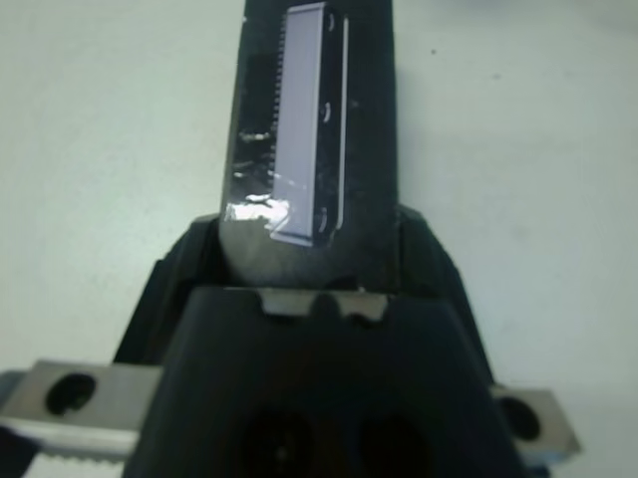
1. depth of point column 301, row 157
9.7 centimeters
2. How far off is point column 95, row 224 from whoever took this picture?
14.4 centimeters
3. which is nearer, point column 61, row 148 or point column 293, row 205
point column 293, row 205
